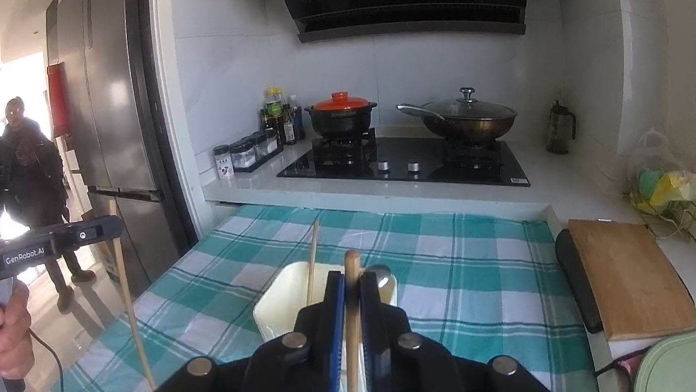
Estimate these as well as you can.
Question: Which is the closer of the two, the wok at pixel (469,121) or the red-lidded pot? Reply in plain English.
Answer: The wok is closest.

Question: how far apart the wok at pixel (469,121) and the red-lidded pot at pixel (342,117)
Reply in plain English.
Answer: My estimate is 39.8 centimetres.

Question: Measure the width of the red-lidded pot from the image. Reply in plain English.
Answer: About 20.4 centimetres.

